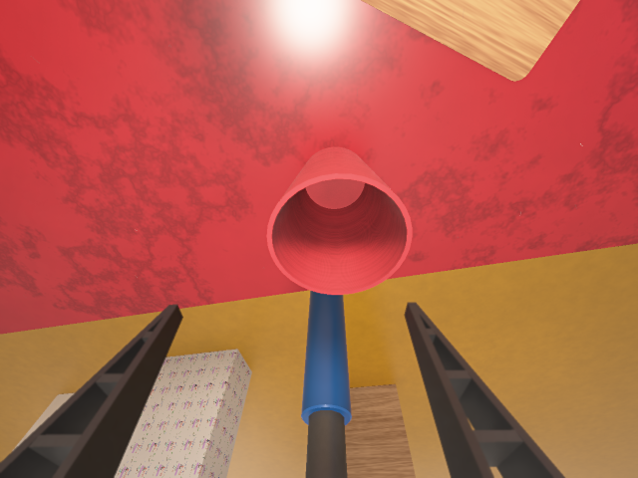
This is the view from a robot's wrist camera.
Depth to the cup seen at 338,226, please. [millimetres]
246
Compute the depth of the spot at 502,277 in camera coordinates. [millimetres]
1290
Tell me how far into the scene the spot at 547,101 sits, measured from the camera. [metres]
0.215
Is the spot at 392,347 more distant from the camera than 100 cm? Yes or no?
Yes.
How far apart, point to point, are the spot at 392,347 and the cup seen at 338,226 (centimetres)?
156.6
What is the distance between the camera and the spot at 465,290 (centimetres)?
134.2
